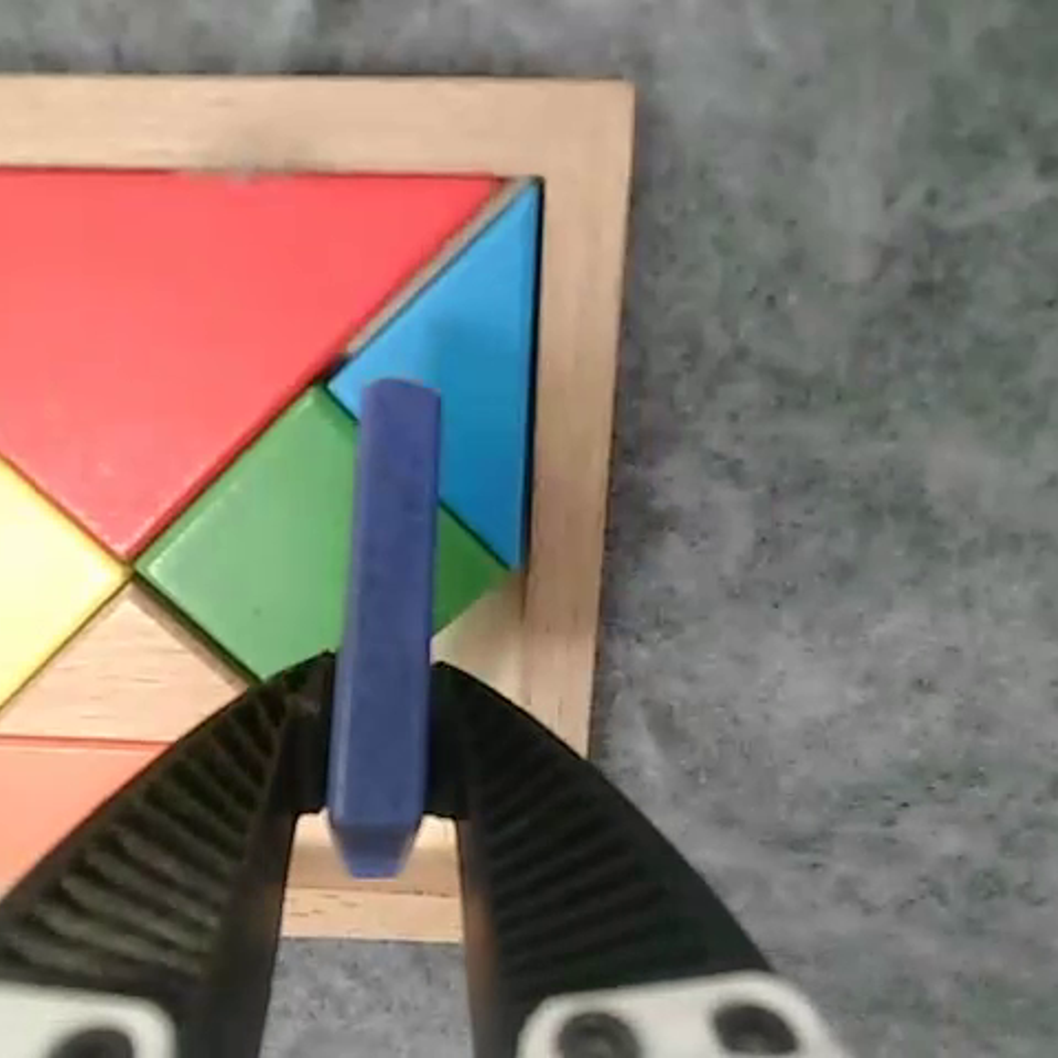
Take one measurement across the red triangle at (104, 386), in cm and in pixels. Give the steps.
Actual span ≈ 4.7 cm
Opposite edges: (102, 542), (109, 172)
Span in the image = √((109 - 102)² + (542 - 172)²) = 370 px
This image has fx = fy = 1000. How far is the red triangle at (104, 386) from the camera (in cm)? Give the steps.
Distance = focal length × actual span / span in the image = 1000 × 4.7 / 370 = 12.7 cm
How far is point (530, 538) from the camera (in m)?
0.133
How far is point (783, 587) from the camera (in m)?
0.143
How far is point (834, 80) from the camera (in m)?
0.120
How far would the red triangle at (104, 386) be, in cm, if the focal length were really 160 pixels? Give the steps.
Distance = focal length × actual span / span in the image = 160 × 4.7 / 370 = 2.0 cm
